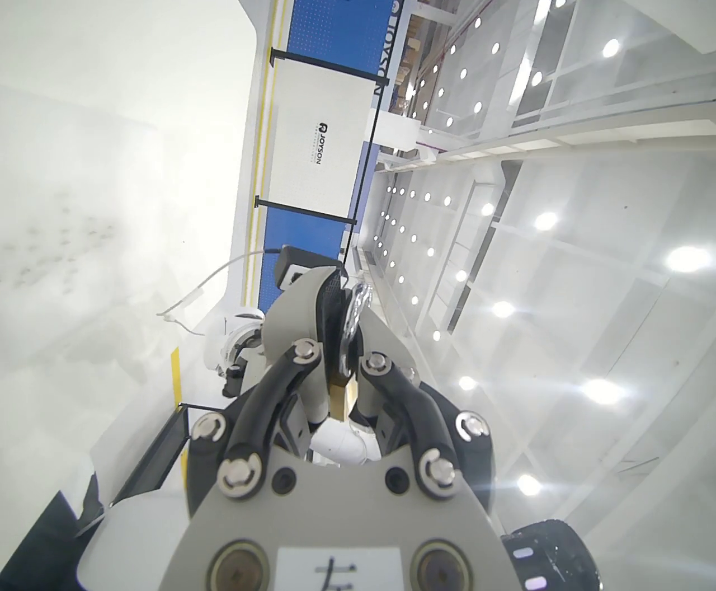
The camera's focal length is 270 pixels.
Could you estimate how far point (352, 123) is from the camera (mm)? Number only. 2788
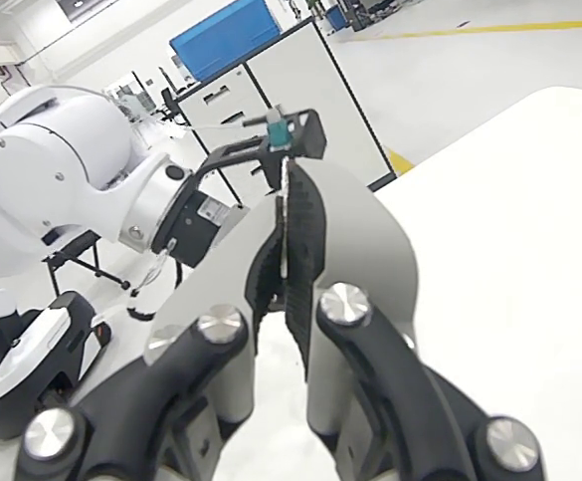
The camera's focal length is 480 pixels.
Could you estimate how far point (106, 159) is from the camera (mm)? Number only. 343
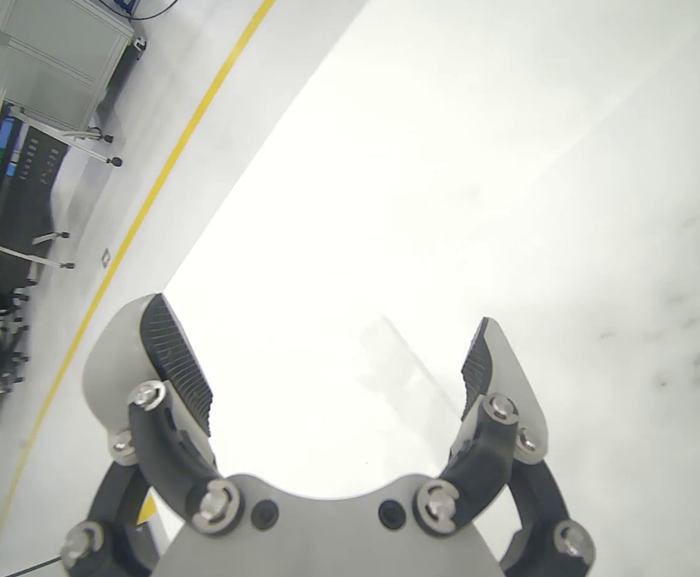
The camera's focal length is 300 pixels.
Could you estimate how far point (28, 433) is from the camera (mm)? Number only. 2778
